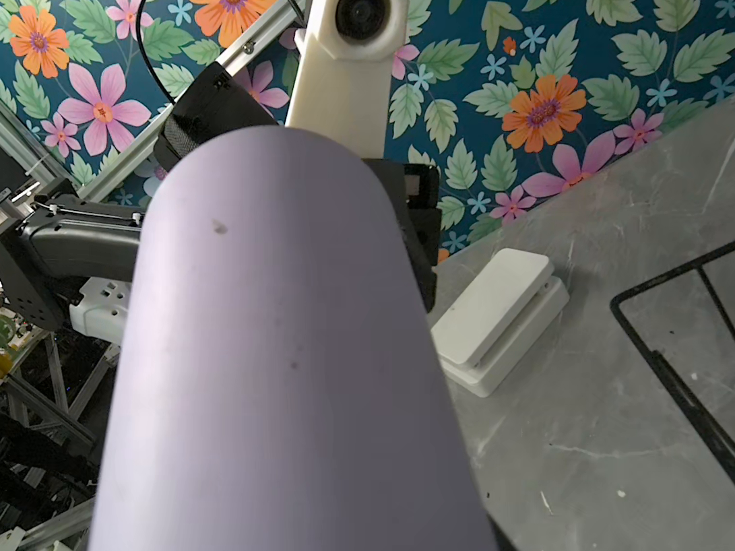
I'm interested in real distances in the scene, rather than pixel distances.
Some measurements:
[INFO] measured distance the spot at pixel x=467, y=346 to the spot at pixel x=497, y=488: 119 mm
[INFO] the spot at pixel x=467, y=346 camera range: 470 mm
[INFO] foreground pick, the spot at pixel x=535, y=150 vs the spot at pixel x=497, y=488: the spot at pixel x=497, y=488
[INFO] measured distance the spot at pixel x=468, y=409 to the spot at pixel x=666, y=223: 265 mm
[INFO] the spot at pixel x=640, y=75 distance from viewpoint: 647 mm
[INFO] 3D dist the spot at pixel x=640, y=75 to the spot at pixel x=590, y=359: 398 mm
